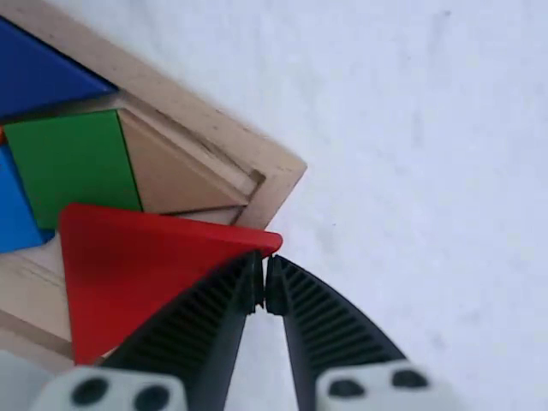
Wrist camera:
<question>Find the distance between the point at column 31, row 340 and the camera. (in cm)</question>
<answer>About 16 centimetres.</answer>
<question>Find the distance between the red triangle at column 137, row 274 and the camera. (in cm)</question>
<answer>About 13 centimetres.</answer>
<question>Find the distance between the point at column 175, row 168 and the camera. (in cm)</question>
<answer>About 13 centimetres.</answer>
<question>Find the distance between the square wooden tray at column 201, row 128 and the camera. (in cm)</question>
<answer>About 13 centimetres.</answer>
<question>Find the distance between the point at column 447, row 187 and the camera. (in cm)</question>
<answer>About 14 centimetres.</answer>
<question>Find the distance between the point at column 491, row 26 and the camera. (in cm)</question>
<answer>About 12 centimetres.</answer>
